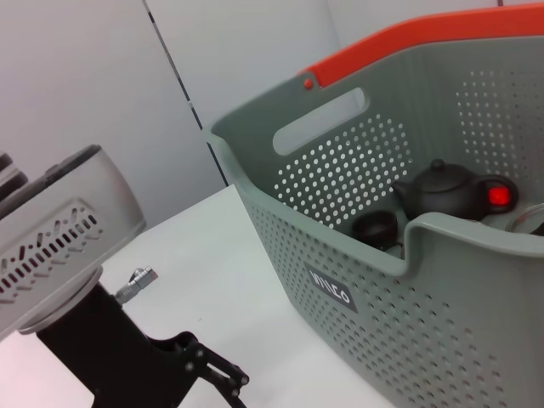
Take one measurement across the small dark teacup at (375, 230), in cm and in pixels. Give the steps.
Physical size ≈ 4.7 cm
Endpoints: (351, 230), (397, 230)
Size in the image = 397 − 351 = 46 px
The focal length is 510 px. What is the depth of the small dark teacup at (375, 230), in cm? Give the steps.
Distance = focal length × physical size ÷ size in the image = 510 × 4.7 ÷ 46 = 52.1 cm
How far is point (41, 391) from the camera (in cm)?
52.9
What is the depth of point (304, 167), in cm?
50.2
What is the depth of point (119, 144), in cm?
91.1
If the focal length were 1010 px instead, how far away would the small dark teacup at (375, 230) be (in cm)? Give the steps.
Distance = focal length × physical size ÷ size in the image = 1010 × 4.7 ÷ 46 = 103.2 cm
